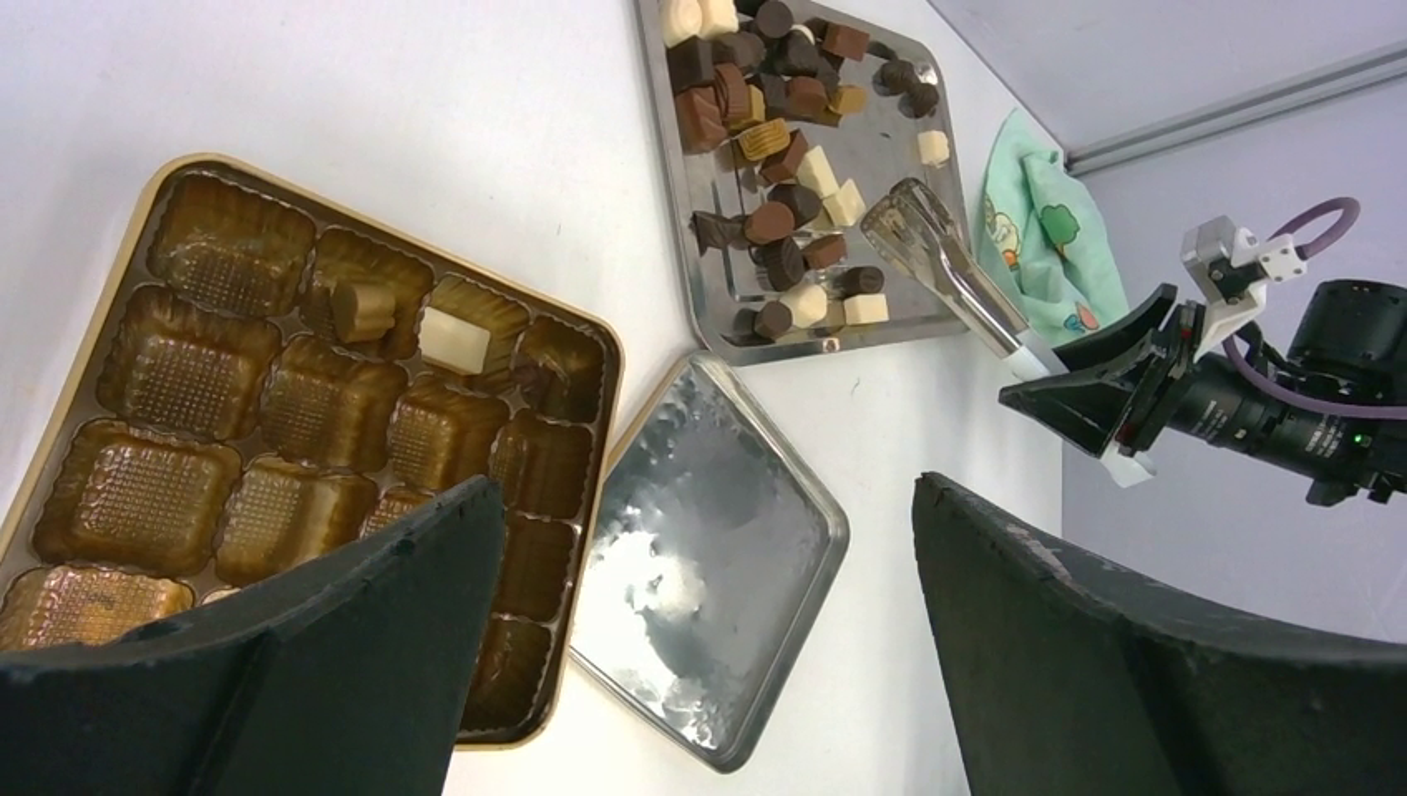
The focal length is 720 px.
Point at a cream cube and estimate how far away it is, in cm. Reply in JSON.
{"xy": [453, 339], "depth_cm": 30.3}
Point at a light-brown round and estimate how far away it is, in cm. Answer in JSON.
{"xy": [362, 310], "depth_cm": 27.6}
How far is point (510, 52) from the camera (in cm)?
36.6
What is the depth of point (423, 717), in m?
0.11
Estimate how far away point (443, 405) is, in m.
0.30
